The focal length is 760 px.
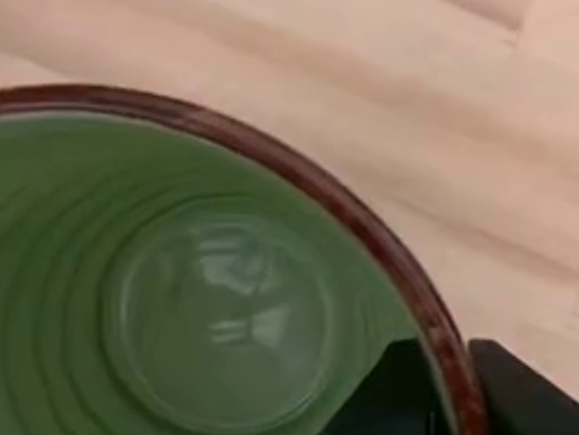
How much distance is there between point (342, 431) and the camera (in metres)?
0.075

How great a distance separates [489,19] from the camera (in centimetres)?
18.5

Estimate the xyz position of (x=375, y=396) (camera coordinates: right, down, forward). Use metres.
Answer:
(0.010, 0.020, 0.084)

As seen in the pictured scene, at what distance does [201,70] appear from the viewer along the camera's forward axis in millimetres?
190

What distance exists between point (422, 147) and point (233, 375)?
0.234 feet

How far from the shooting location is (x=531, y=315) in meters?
0.184

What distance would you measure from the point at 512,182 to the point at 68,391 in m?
0.112

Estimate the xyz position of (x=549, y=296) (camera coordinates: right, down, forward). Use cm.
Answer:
(6.6, 2.0, 18.3)

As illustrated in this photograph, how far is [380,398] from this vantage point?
0.274 ft

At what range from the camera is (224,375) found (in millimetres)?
178

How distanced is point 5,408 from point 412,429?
0.094m

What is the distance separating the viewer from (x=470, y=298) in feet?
0.607

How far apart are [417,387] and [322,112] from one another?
0.111m

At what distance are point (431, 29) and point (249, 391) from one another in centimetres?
9.8

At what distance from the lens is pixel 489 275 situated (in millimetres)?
185

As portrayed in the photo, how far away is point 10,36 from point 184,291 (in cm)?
7.7

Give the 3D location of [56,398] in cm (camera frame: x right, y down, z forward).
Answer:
(-4.5, 3.6, 15.5)

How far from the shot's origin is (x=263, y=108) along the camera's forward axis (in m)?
0.188
